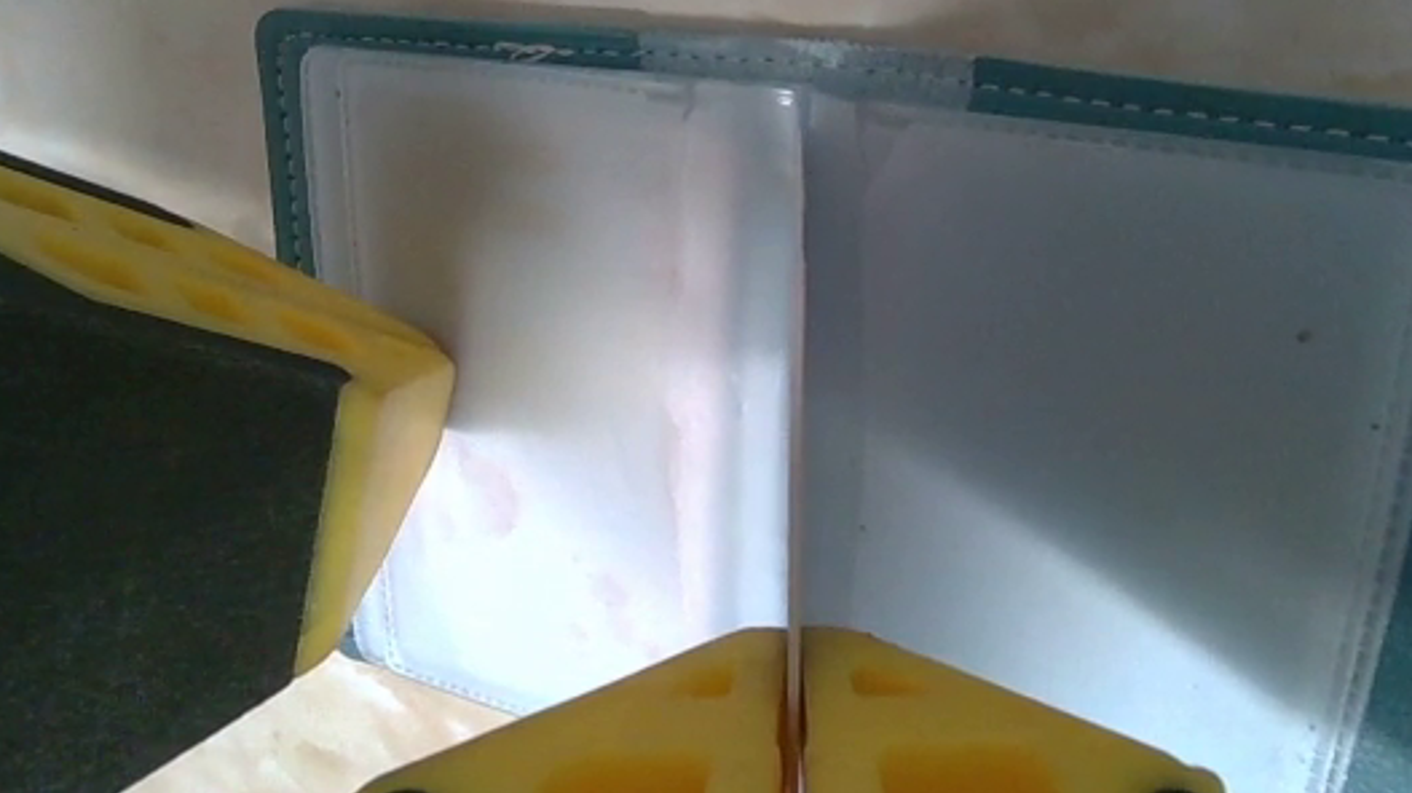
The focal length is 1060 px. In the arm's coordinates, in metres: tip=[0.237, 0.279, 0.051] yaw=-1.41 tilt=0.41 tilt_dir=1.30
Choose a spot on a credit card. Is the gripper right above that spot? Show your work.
Credit card: at (797, 403)
Going straight down, the gripper lands at: (904, 502)
Offset right in the image ≈ -0.012 m
Offset up in the image ≈ 0.011 m
Image right, in the arm's axes = (cos(yaw), sin(yaw)) = (cos(-1.41), sin(-1.41)) = (0.160, -0.987)
Image up, in the arm's axes = (-sin(yaw), cos(yaw)) = (0.987, 0.160)
Move = offset right × image right + offset up × image up = -0.012 × (0.160, -0.987) + 0.011 × (0.987, 0.160) = (0.009, 0.014) m
Goal = tip + move = (0.237, 0.279) + (0.009, 0.014) = (0.246, 0.293) m
Length of the move = √(0.009² + 0.014²) = 0.017 m
Lined up (within 0.02 m)? 0.017 < 0.02, so yes
